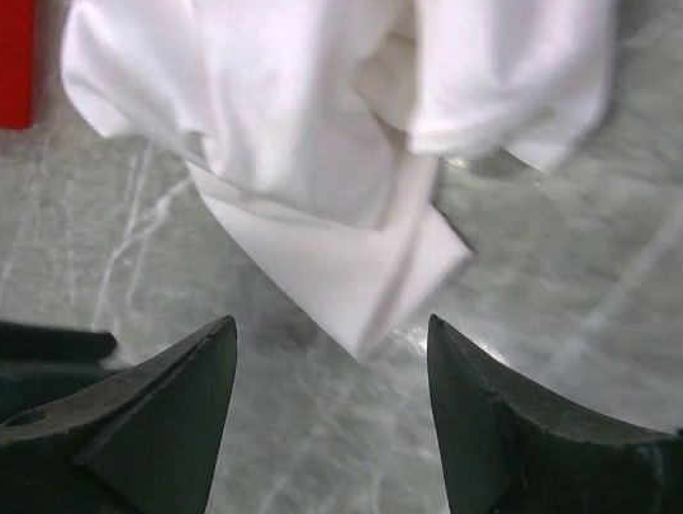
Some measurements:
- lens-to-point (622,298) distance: 20.0 cm.
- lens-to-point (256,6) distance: 18.2 cm.
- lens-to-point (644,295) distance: 19.7 cm.
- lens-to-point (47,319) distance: 42.7 cm.
